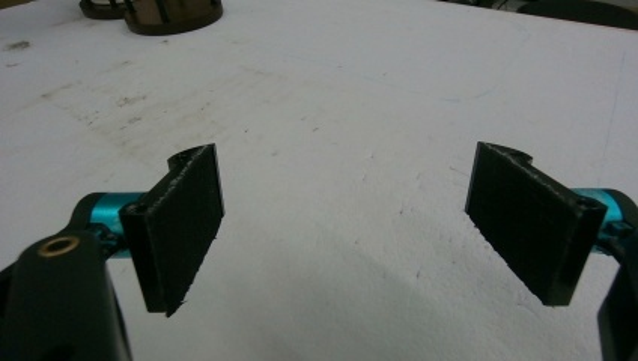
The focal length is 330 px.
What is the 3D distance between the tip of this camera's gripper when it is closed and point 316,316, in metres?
0.044

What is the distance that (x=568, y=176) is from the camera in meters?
0.167

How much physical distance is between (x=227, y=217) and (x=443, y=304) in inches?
3.97

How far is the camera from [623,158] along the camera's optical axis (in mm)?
174

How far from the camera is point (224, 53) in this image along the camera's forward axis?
292 millimetres

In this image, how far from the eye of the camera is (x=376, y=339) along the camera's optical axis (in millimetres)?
114

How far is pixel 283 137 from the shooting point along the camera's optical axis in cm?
20.0

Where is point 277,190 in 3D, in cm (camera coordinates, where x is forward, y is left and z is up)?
(16.8, 2.1, -0.5)

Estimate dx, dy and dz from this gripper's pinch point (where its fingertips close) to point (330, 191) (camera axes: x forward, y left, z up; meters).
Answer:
(0.053, 0.003, 0.003)

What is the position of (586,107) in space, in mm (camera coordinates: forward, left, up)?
(209, -173, 48)

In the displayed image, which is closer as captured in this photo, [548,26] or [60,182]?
[60,182]

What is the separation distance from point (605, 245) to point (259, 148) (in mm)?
160

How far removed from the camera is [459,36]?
0.297m

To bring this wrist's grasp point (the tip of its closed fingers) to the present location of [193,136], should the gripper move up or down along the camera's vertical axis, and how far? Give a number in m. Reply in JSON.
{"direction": "up", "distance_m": 0.037}

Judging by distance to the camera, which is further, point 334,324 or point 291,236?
point 291,236

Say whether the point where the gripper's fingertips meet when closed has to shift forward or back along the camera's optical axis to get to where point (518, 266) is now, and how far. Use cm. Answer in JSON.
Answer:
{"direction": "back", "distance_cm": 2.8}

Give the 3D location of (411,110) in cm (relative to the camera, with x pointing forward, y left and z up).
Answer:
(21.5, -6.2, 4.7)

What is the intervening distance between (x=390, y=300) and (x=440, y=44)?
24.8 centimetres

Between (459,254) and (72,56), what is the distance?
36.9cm

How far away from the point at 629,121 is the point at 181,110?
285mm

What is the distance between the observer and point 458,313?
119mm

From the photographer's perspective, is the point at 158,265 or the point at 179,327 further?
the point at 179,327

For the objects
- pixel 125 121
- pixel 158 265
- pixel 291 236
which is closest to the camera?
pixel 158 265

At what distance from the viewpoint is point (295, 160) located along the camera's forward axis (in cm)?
18.5

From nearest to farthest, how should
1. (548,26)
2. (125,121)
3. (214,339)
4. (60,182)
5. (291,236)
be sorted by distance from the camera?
(214,339) < (291,236) < (60,182) < (125,121) < (548,26)

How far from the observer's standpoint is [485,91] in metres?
0.229

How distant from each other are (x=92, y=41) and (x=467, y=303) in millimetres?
406
